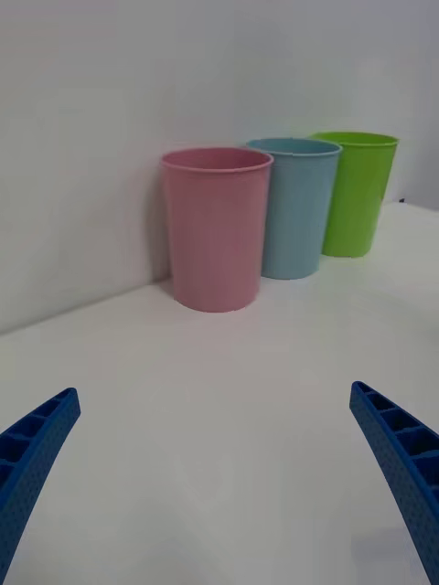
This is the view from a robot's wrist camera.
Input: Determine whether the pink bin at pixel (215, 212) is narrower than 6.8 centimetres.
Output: No.
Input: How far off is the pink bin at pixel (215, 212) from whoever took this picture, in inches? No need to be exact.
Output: 19 inches.
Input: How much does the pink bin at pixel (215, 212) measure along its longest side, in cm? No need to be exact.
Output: 26 centimetres.
